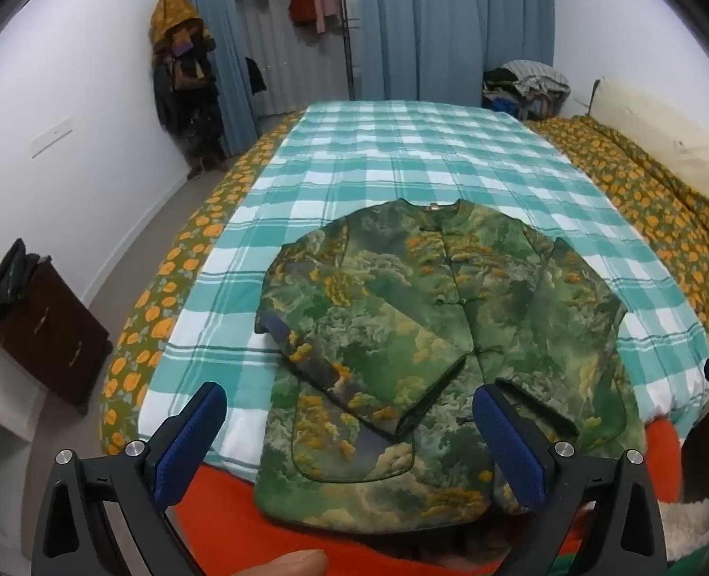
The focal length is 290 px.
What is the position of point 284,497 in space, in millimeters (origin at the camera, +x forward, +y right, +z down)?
(256, -77, 230)

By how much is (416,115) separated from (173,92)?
1761mm

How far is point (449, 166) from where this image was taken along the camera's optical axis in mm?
839

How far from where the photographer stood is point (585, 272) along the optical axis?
0.40 meters

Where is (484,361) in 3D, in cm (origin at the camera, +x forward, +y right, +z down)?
(35.2, 17.2, 9.5)

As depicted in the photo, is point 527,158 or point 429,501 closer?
point 429,501

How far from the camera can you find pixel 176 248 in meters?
0.60

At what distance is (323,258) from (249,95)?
8.129 feet

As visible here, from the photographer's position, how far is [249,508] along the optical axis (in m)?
0.26

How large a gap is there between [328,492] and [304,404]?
11.3 cm

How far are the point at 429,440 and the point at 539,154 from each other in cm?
124.2

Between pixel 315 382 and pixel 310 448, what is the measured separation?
0.09m

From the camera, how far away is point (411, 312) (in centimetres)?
42.4

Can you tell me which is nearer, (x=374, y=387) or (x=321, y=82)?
(x=374, y=387)

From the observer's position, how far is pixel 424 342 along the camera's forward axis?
364 millimetres

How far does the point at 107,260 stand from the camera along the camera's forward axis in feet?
4.61

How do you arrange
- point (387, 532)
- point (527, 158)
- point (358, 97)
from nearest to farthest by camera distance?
point (387, 532) < point (527, 158) < point (358, 97)

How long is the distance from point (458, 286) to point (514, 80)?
7.815ft

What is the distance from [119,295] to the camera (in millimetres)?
1274

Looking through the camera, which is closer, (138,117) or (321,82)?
(138,117)

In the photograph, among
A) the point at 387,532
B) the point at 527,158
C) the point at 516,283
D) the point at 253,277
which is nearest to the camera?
the point at 387,532

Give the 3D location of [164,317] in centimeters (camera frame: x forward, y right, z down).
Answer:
(47.8, -36.6, 5.2)

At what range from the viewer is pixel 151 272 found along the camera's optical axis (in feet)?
4.52
